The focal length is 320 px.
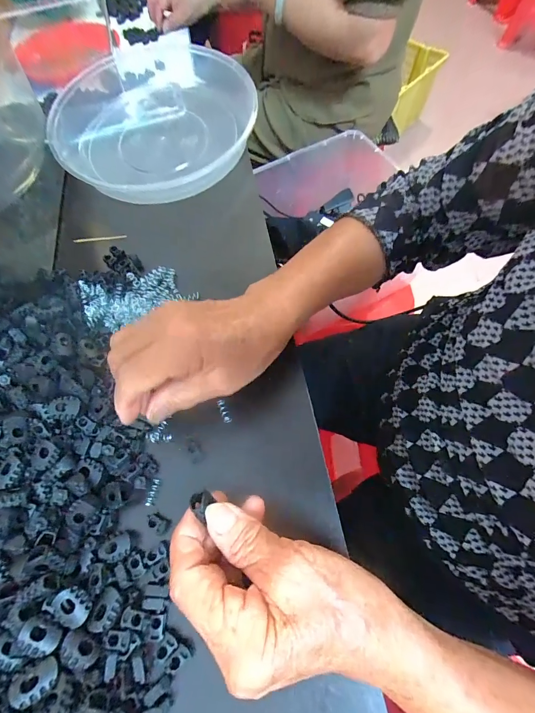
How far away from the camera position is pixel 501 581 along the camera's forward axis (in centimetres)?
24.4

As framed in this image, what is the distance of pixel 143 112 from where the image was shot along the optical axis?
41.4 cm

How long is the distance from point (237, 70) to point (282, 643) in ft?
1.672

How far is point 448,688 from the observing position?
148 mm

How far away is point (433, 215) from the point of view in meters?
0.264

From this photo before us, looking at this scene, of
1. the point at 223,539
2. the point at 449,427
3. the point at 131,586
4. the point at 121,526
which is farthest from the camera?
the point at 449,427

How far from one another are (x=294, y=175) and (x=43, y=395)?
562 mm

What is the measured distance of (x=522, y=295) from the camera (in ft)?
0.637

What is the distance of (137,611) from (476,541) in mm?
247

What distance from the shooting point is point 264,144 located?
0.798m

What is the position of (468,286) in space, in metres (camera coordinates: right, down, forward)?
(0.297, -0.104, 0.476)

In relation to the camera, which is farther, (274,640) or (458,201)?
(458,201)

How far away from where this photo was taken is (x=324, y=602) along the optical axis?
0.474ft

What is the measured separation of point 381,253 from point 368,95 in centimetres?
64.1

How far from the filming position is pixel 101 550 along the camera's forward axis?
0.211 metres

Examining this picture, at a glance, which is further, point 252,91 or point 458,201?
point 252,91

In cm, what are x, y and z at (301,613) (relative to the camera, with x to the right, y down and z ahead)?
(1.5, 11.2, 14.0)

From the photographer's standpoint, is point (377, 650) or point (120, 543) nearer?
point (377, 650)

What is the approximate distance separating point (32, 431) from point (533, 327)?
0.334 meters

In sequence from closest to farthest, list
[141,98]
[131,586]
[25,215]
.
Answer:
1. [131,586]
2. [25,215]
3. [141,98]

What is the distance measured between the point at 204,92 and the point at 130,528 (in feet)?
1.662

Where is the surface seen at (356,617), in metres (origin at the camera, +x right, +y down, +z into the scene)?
(0.040, 0.117, 0.145)

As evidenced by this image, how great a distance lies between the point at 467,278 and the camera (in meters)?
0.471
